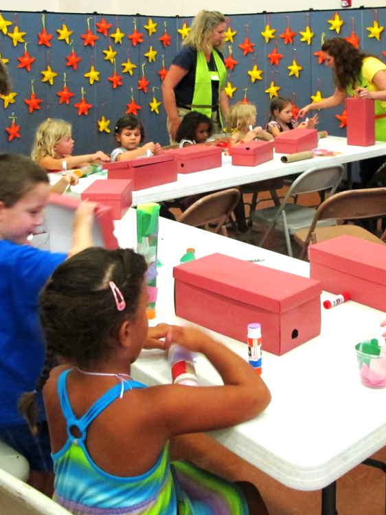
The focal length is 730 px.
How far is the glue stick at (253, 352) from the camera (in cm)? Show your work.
Endpoints: (258, 323), (259, 375)
Physical size ≈ 11.4 cm
Size in the image = √((259 - 258)² + (375 - 323)²) = 52 px
Distance = focal length × physical size / size in the image = 730 × 11.4 / 52 = 160.0 cm
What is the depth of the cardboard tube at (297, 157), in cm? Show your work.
Endpoints: (280, 160), (314, 153)
Physical size ≈ 20.0 cm
Size in the image = √((314 - 280)² + (160 - 153)²) = 35 px
Distance = focal length × physical size / size in the image = 730 × 20.0 / 35 = 417.1 cm
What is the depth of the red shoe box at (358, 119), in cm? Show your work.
Endpoints: (359, 97), (361, 146)
Physical size ≈ 31.9 cm
Size in the image = √((361 - 359)² + (146 - 97)²) = 49 px
Distance = focal length × physical size / size in the image = 730 × 31.9 / 49 = 475.2 cm
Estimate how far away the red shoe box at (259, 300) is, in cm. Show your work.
Endpoints: (174, 284), (320, 324)
Physical size ≈ 37.7 cm
Size in the image = √((320 - 174)² + (324 - 284)²) = 151 px
Distance = focal length × physical size / size in the image = 730 × 37.7 / 151 = 182.3 cm
